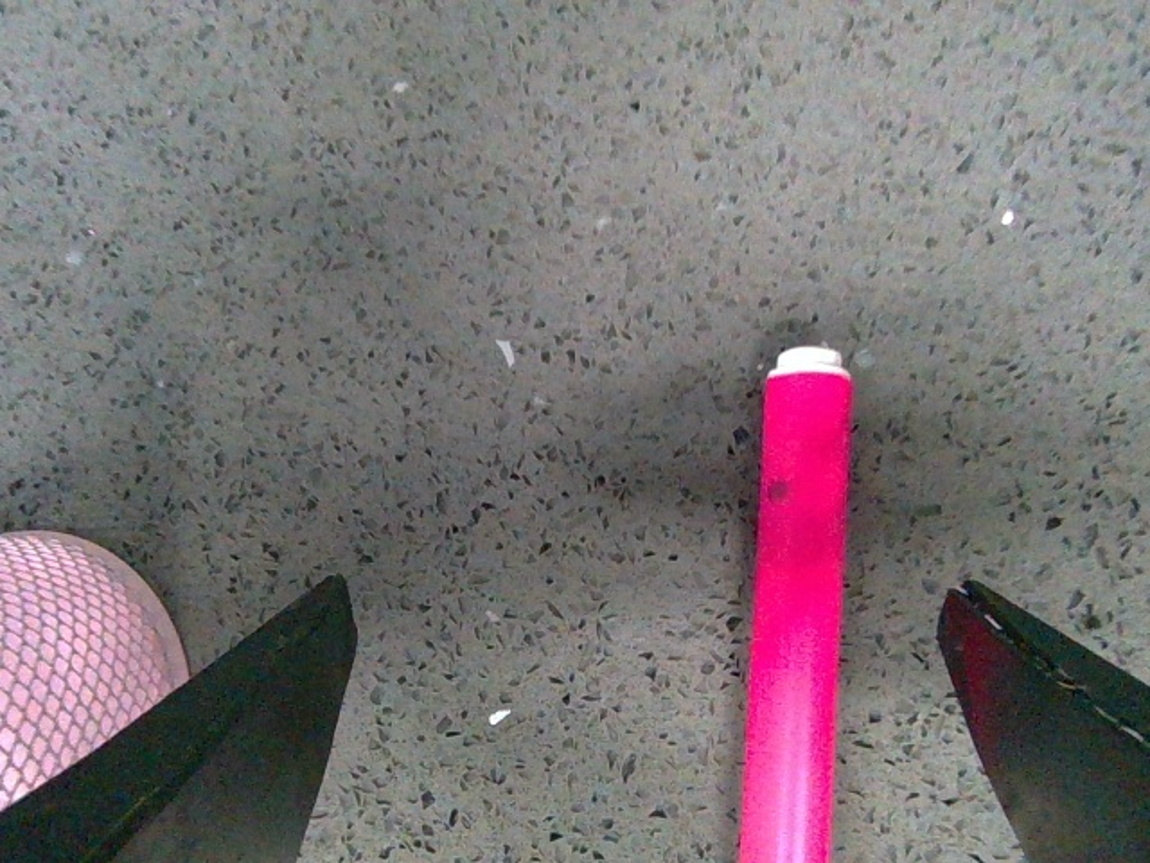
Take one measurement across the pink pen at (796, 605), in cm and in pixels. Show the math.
Real size ≈ 1.4 cm
Edges: (753, 603), (840, 608)
Apparent size = √((840 - 753)² + (608 - 603)²) = 87 px
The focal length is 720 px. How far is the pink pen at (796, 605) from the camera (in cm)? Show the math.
Depth = focal length × real size / apparent size = 720 × 1.4 / 87 = 11.6 cm
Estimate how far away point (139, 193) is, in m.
0.161
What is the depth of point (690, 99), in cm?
14.4
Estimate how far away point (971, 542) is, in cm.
12.8
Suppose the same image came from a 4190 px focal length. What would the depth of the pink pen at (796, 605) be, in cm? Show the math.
Depth = focal length × real size / apparent size = 4190 × 1.4 / 87 = 67.4 cm
